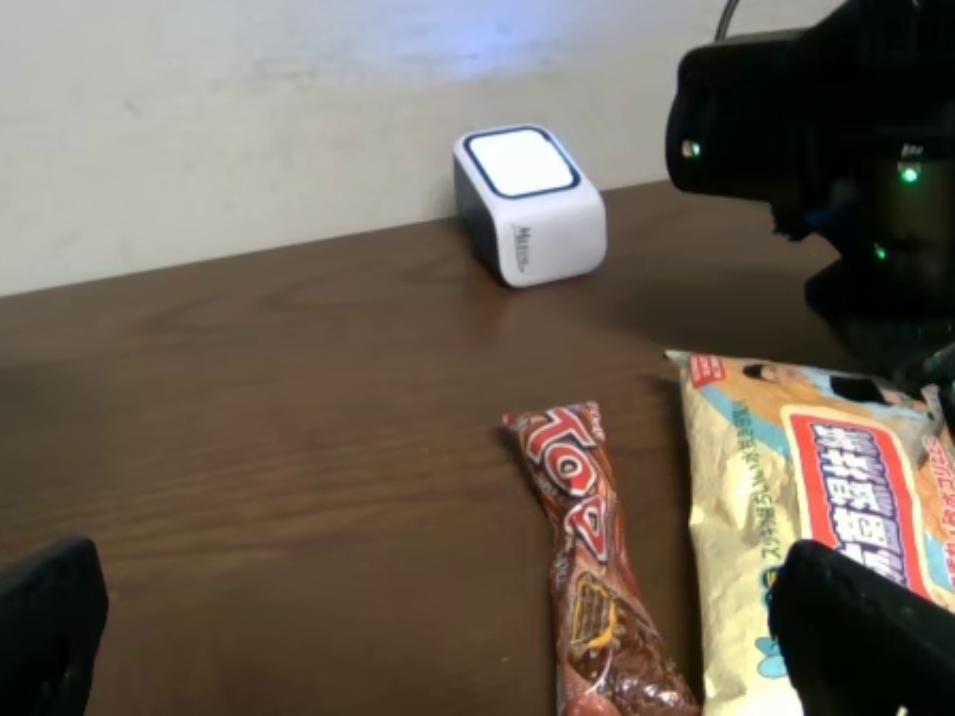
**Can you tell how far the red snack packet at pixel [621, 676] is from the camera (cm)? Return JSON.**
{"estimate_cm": 23.4}

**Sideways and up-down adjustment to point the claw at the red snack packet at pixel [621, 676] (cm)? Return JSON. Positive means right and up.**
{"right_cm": 6.4, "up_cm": -13.6}

